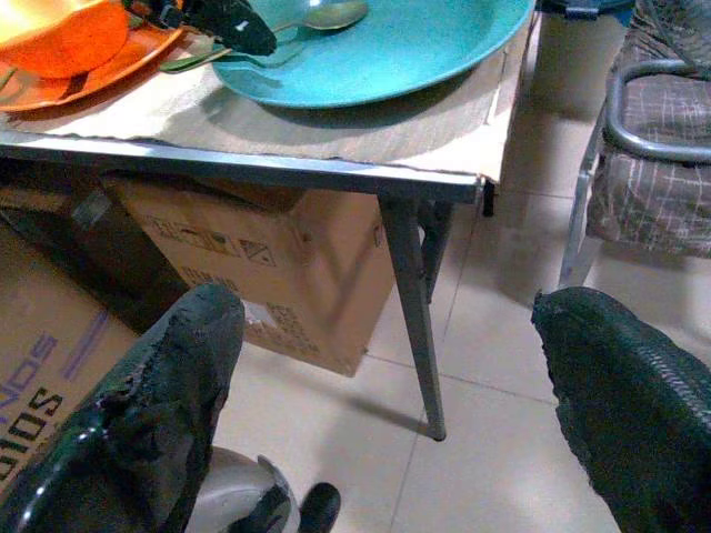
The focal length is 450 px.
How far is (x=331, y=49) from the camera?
34.5cm

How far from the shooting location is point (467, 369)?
0.867 metres

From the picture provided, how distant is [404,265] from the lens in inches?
16.04

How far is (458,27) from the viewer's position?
0.318 m

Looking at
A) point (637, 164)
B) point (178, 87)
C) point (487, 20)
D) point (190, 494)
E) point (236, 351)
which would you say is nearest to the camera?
point (190, 494)

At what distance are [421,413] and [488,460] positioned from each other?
137mm

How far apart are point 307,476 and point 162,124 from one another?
69.2cm

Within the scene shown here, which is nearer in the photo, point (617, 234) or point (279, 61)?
point (279, 61)

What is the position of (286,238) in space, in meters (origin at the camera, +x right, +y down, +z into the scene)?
(-0.089, -0.033, 0.580)

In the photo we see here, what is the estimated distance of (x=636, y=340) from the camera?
7.0 centimetres

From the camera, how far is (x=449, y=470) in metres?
0.785

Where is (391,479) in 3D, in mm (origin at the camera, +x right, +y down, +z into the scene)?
(63, 379, 794)

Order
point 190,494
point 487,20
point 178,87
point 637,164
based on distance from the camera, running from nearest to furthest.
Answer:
point 190,494, point 487,20, point 178,87, point 637,164

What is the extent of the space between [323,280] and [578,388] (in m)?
0.599

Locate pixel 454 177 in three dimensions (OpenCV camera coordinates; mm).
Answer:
(53, -47, 243)

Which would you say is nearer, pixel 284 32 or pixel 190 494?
pixel 190 494

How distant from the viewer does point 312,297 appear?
26.84 inches

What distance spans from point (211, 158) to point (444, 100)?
0.504 ft

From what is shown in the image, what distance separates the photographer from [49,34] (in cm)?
35.8

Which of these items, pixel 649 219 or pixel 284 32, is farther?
pixel 649 219

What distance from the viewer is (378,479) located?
79.8 cm

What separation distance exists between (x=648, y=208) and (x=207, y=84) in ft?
1.821

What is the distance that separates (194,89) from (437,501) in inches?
28.65
